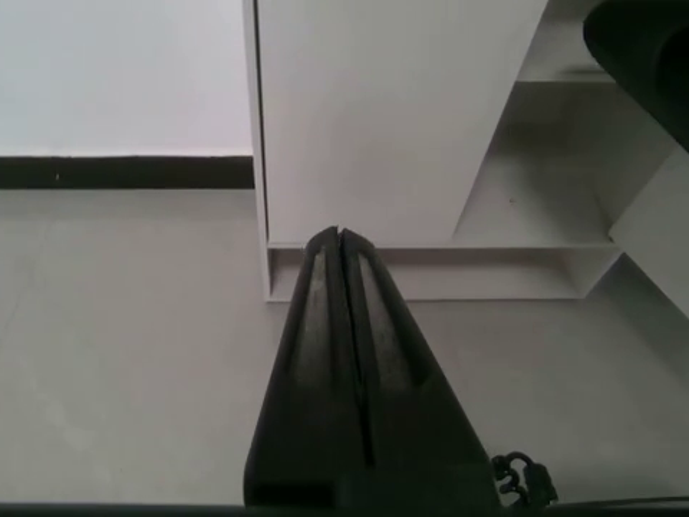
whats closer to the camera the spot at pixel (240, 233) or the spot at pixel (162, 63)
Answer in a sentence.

Between the spot at pixel (240, 233) and the spot at pixel (162, 63), the one that comes first in depth is the spot at pixel (162, 63).

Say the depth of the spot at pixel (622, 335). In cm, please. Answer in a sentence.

In camera coordinates, the spot at pixel (622, 335) has a depth of 67.5 centimeters.

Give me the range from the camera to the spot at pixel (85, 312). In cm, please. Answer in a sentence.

The camera is separated from the spot at pixel (85, 312) by 58.6 centimeters.

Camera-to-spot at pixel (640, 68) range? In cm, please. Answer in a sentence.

The range from the camera to the spot at pixel (640, 68) is 32.5 centimeters.

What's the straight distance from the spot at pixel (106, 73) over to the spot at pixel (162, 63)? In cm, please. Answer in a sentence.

The distance from the spot at pixel (106, 73) to the spot at pixel (162, 63) is 7.7 centimeters.

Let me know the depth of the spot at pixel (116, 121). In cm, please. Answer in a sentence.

The spot at pixel (116, 121) lies at roughly 63.2 centimeters from the camera.

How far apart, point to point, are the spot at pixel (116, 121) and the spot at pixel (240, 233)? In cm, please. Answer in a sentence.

Measured point to point, the spot at pixel (116, 121) and the spot at pixel (240, 233) are 23.4 centimeters apart.

